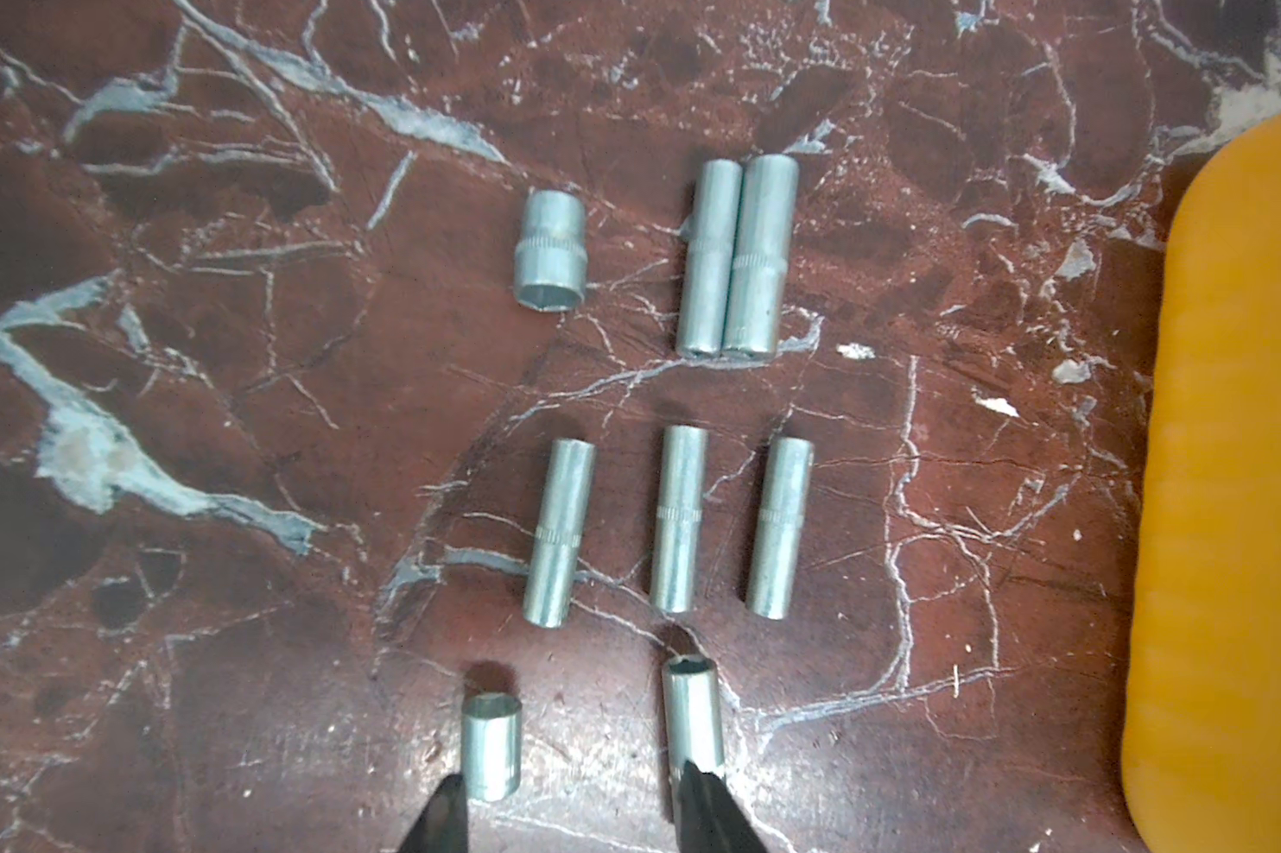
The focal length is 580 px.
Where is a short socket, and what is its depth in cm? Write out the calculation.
Position in the image: (553, 220)
Edge pixels: (516, 249), (585, 252)
Span in the image = √((585 − 516)² + (252 − 249)²) = 69 px
Actual span ≈ 1.7 cm
Depth = focal length × actual span ÷ span in the image = 580 × 1.7 ÷ 69 = 14.3 cm
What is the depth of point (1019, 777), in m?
0.18
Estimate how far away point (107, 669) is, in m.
0.14
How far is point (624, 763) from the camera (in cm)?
16.3
